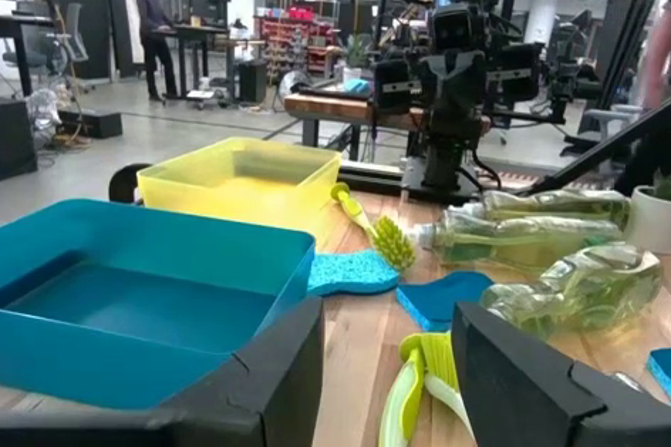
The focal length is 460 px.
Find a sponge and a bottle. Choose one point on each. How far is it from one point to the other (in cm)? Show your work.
Sponge: at (357, 274), depth: about 46.1 cm
Bottle: at (600, 284), depth: about 40.9 cm
Difference in the image plane: about 21.7 cm
Depth difference = 46.1 - 40.9 = 5.2 cm
Straight-line distance = sqrt(difference in the image plane^2 + depth difference^2) = sqrt(21.7^2 + 5.2^2) = 22.3 cm
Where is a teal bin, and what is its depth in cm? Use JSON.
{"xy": [94, 303], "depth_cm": 40.4}
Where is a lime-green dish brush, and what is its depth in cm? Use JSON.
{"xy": [391, 245], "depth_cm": 48.3}
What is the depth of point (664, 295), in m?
0.52
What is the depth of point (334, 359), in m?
0.37
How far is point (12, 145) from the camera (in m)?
2.85
